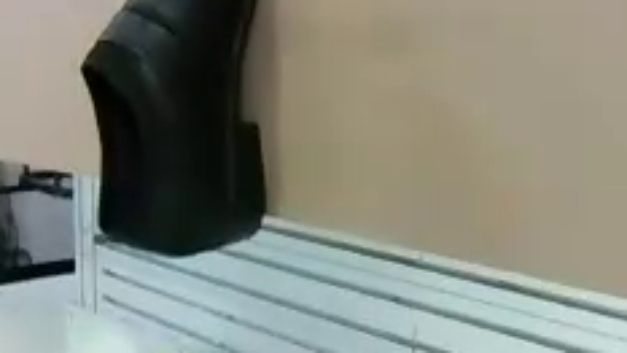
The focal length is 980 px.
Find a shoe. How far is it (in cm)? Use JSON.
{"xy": [184, 165], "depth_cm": 55.2}
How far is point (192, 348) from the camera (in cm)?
94.7
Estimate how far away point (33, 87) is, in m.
0.818
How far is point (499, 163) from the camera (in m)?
0.462
